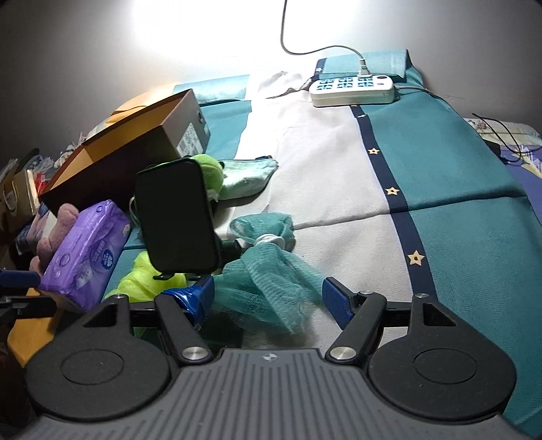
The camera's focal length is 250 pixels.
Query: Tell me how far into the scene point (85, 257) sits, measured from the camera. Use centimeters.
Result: Maybe 24.8 centimeters.
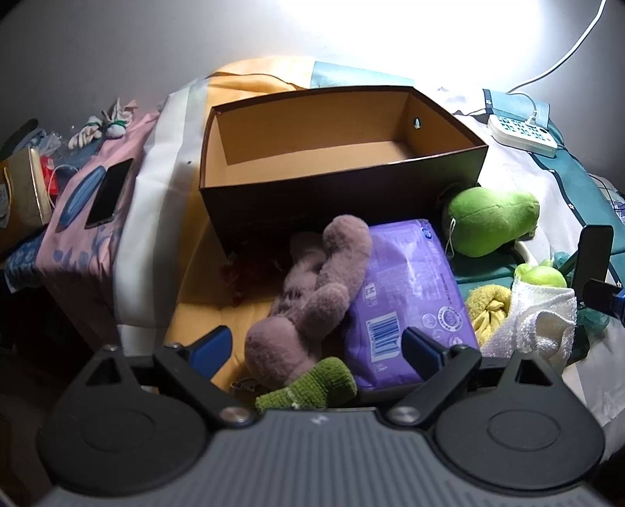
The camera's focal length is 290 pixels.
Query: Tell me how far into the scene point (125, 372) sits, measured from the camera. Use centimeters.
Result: Maybe 6.8 centimeters.
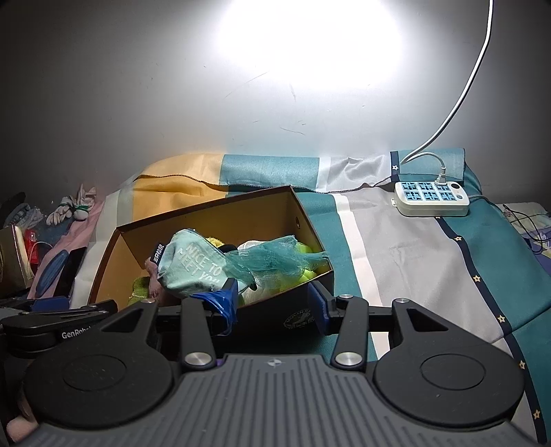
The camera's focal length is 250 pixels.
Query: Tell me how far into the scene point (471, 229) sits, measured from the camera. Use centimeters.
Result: Maybe 40.1 centimeters.
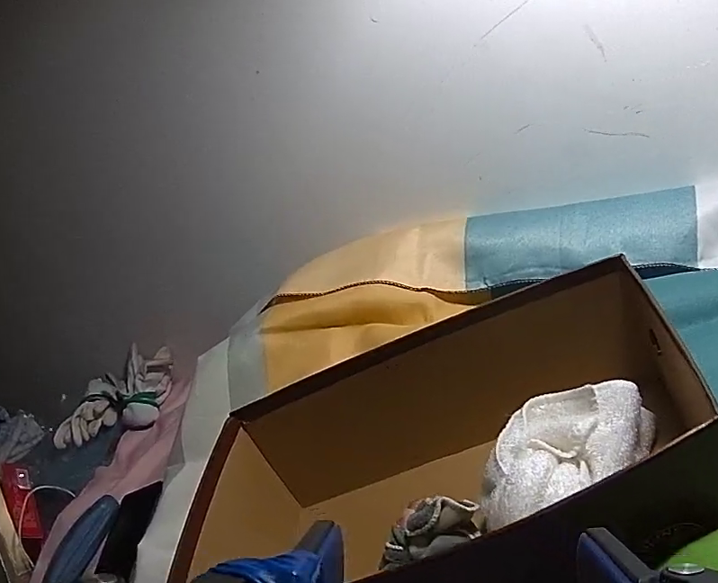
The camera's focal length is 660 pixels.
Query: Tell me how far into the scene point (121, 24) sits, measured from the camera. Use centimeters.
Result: Maybe 73.1 centimeters.
